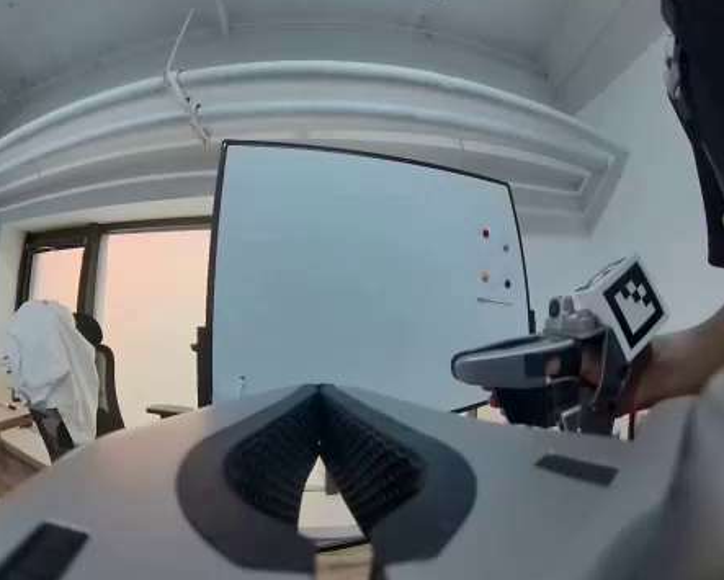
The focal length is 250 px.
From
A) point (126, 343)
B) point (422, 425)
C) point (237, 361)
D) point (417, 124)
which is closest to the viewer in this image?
point (422, 425)

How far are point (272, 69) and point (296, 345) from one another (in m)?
0.935

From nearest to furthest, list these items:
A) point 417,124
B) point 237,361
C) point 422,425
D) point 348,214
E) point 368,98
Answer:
point 422,425 < point 237,361 < point 348,214 < point 368,98 < point 417,124

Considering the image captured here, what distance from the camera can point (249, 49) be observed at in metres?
0.629

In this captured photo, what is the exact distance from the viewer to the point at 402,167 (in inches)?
32.42

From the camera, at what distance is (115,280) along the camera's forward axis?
44.77 inches

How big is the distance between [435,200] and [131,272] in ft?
5.902

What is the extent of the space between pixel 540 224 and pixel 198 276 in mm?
2193

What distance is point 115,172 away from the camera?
899mm

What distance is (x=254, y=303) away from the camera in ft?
1.993

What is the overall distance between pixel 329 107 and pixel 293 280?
779 millimetres

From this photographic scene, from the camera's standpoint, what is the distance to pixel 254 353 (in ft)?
1.956

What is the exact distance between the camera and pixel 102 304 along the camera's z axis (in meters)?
1.100

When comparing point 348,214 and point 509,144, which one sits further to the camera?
point 509,144

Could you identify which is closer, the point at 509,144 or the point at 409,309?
the point at 409,309

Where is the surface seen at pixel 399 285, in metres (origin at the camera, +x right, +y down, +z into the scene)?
(0.116, -0.014, 0.768)

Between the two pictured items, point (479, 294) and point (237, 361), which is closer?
point (237, 361)

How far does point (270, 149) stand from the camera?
658 millimetres

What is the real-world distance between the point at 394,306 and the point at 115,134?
143.7 centimetres

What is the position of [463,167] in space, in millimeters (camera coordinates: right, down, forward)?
(570, -647, 1237)

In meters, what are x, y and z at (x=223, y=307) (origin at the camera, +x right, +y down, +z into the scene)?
(-0.358, 0.053, 0.577)

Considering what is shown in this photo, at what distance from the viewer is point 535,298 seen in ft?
4.556

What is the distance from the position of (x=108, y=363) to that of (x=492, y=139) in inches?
86.70
